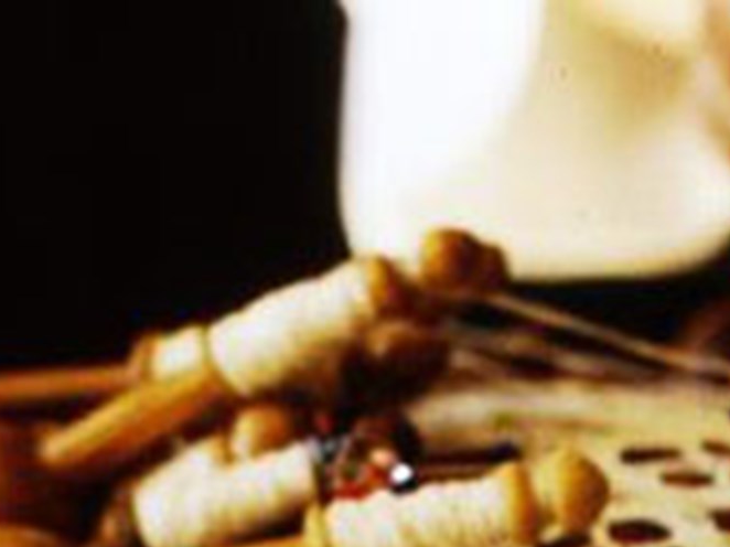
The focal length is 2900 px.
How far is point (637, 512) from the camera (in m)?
0.431
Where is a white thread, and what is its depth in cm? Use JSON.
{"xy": [417, 529], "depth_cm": 40.5}
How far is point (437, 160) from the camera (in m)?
0.580
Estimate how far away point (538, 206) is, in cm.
62.6
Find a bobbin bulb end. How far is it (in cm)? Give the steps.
Location: (459, 265)
Opposite edges: (420, 259), (507, 272)
Size in the image = sqrt((507 - 420)**2 + (272 - 259)**2) = 88 px
Real size ~ 1.3 cm
Distance from the camera = focal length * real size / size in the image = 2900 * 1.3 / 88 = 42.8 cm
